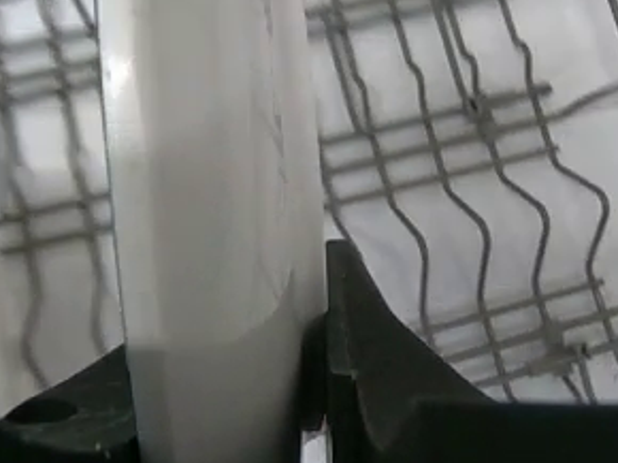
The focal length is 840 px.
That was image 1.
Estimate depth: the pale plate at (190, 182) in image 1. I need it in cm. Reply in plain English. Seen from the camera, the pale plate at (190, 182) in image 1 lies at a depth of 7.3 centimetres.
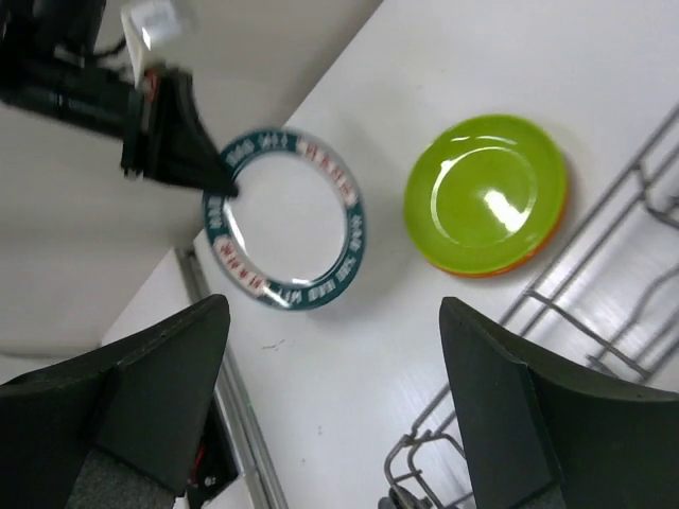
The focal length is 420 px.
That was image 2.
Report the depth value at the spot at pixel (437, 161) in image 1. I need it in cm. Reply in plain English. The camera is separated from the spot at pixel (437, 161) in image 1 by 42.8 centimetres.
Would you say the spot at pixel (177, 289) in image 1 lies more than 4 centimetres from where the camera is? Yes
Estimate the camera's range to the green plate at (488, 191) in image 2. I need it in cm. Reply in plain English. The green plate at (488, 191) in image 2 is at a depth of 38.8 centimetres.
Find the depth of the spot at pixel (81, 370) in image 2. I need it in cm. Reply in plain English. The distance between the lens and the spot at pixel (81, 370) in image 2 is 8.0 centimetres.
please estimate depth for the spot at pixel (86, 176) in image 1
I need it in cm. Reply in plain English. The spot at pixel (86, 176) in image 1 lies at roughly 41.8 centimetres from the camera.
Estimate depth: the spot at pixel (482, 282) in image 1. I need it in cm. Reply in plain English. The distance between the lens and the spot at pixel (482, 282) in image 1 is 41.9 centimetres.
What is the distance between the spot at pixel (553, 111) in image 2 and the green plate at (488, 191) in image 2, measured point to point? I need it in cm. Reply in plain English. The spot at pixel (553, 111) in image 2 and the green plate at (488, 191) in image 2 sit about 9.2 centimetres from each other.
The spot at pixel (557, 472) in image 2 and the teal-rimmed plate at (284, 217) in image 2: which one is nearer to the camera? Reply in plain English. In the comparison between the spot at pixel (557, 472) in image 2 and the teal-rimmed plate at (284, 217) in image 2, the closer to the camera is the spot at pixel (557, 472) in image 2.
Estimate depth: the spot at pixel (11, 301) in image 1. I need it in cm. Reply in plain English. The scene depth at the spot at pixel (11, 301) in image 1 is 40.3 centimetres.
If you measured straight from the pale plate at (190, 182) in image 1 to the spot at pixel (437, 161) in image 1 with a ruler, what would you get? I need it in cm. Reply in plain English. Between the pale plate at (190, 182) in image 1 and the spot at pixel (437, 161) in image 1, the distance is 36.5 centimetres.
